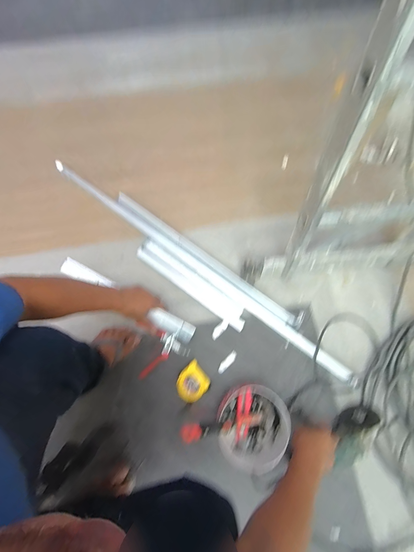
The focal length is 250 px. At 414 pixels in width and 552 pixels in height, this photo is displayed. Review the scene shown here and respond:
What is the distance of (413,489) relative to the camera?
0.628 meters

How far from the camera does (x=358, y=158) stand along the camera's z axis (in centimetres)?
86.0

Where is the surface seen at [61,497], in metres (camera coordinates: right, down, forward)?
(-0.328, 0.498, 0.553)

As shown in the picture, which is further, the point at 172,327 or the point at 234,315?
the point at 234,315

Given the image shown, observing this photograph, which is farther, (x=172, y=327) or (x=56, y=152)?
(x=56, y=152)

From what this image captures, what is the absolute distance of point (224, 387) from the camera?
27.84 inches

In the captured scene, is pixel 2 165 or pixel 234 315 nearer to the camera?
pixel 234 315

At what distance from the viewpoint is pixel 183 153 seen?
877mm

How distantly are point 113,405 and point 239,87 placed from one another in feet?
3.528

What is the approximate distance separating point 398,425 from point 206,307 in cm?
61.4

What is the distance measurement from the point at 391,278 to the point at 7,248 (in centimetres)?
118.0

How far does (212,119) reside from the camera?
86.6 centimetres

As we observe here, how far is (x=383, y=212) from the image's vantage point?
570 mm

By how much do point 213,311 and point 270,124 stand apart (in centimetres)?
69.2

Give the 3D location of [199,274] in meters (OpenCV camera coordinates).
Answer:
(-0.021, -0.004, 0.742)

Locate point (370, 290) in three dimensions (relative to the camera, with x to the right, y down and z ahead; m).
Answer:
(0.499, 0.043, 0.750)

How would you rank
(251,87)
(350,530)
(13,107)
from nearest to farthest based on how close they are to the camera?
1. (350,530)
2. (251,87)
3. (13,107)

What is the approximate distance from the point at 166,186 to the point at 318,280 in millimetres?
612

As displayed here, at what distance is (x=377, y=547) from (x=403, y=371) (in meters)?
0.438

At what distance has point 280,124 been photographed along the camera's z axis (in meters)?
0.870

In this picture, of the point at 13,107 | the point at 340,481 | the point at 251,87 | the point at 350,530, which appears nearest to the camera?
the point at 350,530

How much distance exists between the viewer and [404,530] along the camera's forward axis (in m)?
0.610

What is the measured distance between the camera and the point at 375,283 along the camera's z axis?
0.751 m
